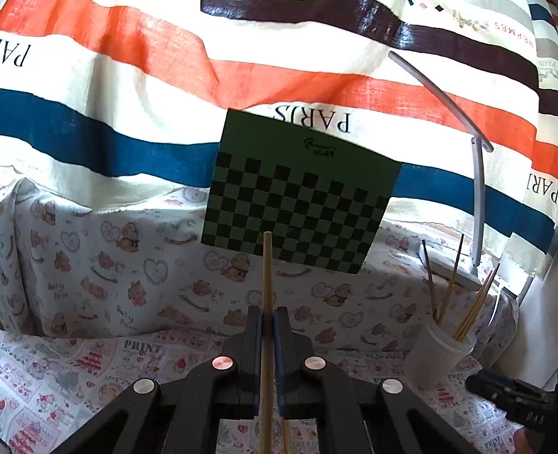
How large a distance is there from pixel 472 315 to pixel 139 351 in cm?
49.8

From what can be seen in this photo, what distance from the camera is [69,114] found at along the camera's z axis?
0.612 feet

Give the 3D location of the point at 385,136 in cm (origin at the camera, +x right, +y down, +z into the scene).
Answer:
(17.2, -14.9, 36.6)

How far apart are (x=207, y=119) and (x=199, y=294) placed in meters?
0.205

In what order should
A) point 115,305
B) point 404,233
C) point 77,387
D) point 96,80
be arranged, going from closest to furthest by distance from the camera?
point 77,387
point 96,80
point 115,305
point 404,233

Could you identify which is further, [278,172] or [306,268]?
[306,268]

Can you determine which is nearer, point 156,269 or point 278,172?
point 278,172

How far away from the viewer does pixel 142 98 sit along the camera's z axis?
21.3 centimetres

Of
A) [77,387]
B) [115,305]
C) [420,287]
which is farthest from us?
[420,287]

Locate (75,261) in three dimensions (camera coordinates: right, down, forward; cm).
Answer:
(-26.8, 3.9, 25.2)

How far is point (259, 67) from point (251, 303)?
0.278 metres

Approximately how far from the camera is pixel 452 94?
312 millimetres

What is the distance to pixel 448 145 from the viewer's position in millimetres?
351

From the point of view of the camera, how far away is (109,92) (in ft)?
0.655

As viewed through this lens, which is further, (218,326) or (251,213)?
(218,326)

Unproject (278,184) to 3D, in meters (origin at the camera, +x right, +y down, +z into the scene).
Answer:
(-0.001, -0.038, 0.225)

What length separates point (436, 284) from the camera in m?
0.326

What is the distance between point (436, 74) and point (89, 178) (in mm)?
528

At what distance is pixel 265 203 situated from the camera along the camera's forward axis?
0.756 feet

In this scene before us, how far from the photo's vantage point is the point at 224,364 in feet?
0.227

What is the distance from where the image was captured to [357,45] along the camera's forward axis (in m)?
0.258

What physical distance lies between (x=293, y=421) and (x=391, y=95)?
478mm

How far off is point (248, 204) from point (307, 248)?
0.075 m
